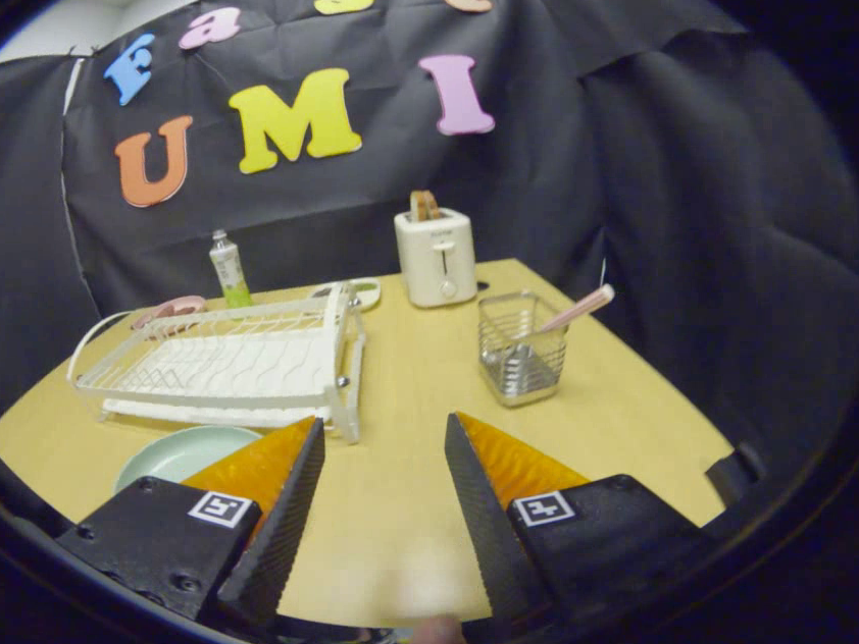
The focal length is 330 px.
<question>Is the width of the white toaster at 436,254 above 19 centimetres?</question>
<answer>No</answer>
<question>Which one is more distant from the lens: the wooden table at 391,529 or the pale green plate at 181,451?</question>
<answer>The pale green plate</answer>
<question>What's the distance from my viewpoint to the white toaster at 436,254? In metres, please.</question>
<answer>0.553 metres</answer>
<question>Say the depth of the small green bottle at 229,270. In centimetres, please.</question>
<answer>63.4 centimetres</answer>
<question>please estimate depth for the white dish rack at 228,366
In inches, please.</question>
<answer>17.6 inches</answer>
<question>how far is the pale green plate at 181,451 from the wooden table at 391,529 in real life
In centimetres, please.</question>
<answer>23.5 centimetres</answer>
